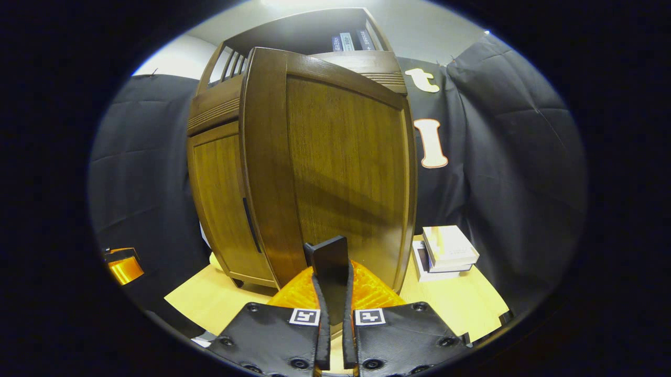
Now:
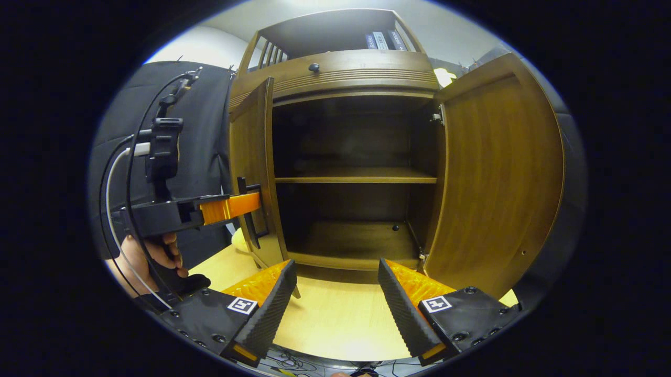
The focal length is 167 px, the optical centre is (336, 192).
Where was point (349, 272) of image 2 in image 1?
hidden
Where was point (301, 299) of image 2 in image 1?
hidden
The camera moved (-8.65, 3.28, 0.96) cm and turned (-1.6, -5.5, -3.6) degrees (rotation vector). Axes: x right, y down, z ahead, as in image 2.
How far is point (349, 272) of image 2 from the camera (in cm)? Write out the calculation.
Same point in image 1: hidden, so can't triangulate
Estimated depth ~ 52.5 cm
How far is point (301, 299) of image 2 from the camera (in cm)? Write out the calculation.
Same point in image 1: hidden, so can't triangulate
Estimated depth ~ 39.5 cm
